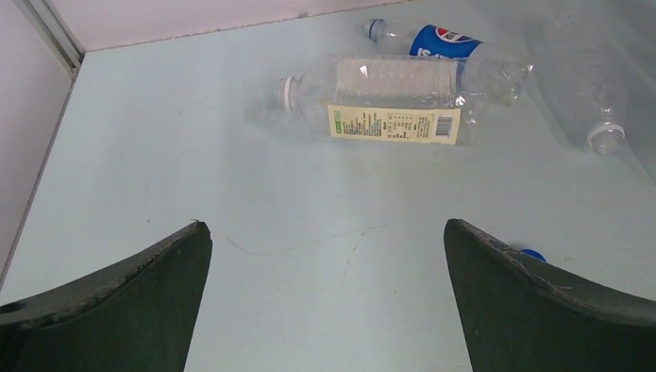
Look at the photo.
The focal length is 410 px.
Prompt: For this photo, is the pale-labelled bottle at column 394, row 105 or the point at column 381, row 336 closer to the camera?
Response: The point at column 381, row 336

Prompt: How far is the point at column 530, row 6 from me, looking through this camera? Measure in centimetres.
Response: 61 centimetres

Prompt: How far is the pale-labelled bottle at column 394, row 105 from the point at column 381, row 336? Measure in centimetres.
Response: 23 centimetres

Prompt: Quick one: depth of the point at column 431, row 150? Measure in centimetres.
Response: 46 centimetres

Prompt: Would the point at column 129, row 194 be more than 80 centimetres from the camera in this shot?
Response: No

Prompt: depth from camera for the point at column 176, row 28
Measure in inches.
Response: 25 inches

